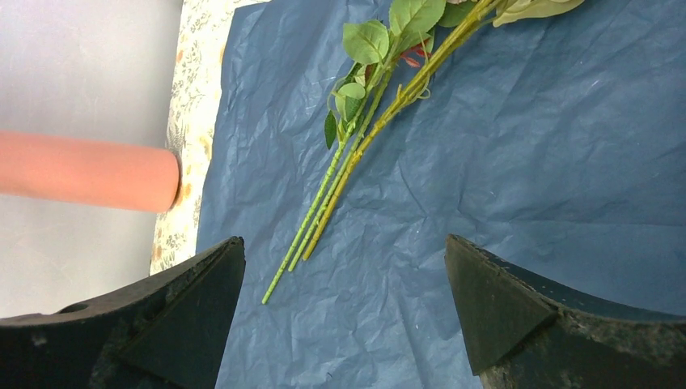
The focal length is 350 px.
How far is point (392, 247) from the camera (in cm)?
28.4
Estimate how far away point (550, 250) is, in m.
0.206
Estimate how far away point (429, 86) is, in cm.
27.3
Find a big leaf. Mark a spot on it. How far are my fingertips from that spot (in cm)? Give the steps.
Where the fingertips would meet: pixel (344, 241), depth ≈ 14.9 cm
Big leaf: pixel (365, 36), depth ≈ 24.5 cm
Forward = object depth - fingertip depth = 24.5 - 14.9 = 9.6 cm
Right of the fingertips ≈ 1.4 cm
Down from the fingertips ≈ -13.2 cm
Total distance = √(forward² + right² + down²) = √(9.6² + 1.4² + (-13.2)²) = 16.4 cm
